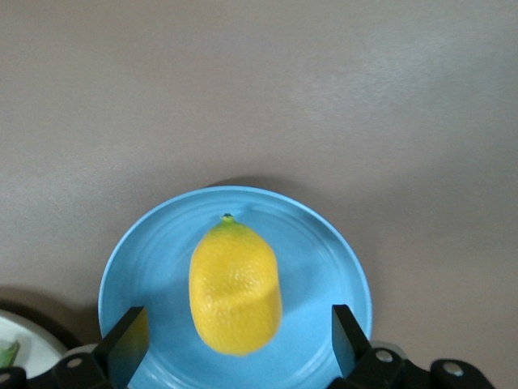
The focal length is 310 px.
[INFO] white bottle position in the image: Can't see any white bottle.
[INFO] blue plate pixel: (324, 259)
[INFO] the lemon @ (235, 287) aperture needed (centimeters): 5.5
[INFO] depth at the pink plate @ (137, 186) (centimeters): Not found.
